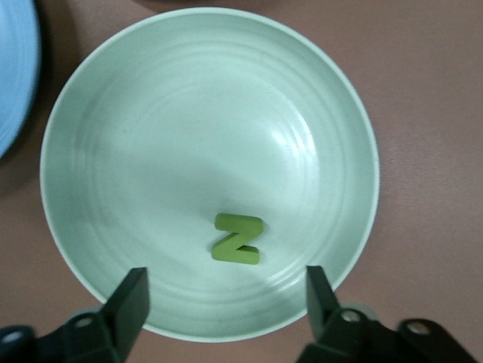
Along the hand's own axes, what displacement gets it to the green plate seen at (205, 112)? Measure in cm. Format: JSON Use signs: + is right and up and forward.
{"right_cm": -1.6, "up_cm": 7.9, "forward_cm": 6.2}

Compute the depth of the small green letter in camera coordinates. Measure in cm. Format: JSON
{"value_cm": 21.9}

